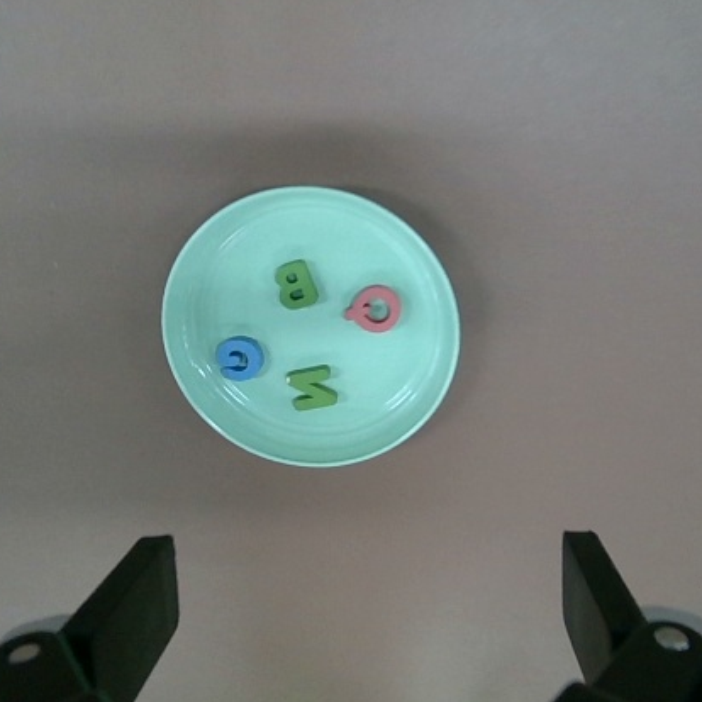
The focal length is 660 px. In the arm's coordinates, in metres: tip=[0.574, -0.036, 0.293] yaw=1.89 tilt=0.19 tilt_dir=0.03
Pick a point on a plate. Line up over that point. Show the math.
Plate: at (312, 329)
Where the gripper would land: (415, 269)
Gap right in the image ≈ -0.071 m
Gap up in the image ≈ -0.044 m
Image right, in the arm's axes = (cos(yaw), sin(yaw)) = (cos(1.89), sin(1.89)) = (-0.314, 0.949)
Image up, in the arm's axes = (-sin(yaw), cos(yaw)) = (-0.949, -0.314)
Move = gap right · image right + gap up · image up = -0.071 · (-0.314, 0.949) + (-0.044) · (-0.949, -0.314) = (0.064, -0.054) m
New position = tip + move = (0.574, -0.036) + (0.064, -0.054) = (0.638, -0.090) m
Distance to move = √(0.064² + (-0.054)²) = 0.084 m
Lined up already (within 0.02 m)? 0.084 ≥ 0.02, so no
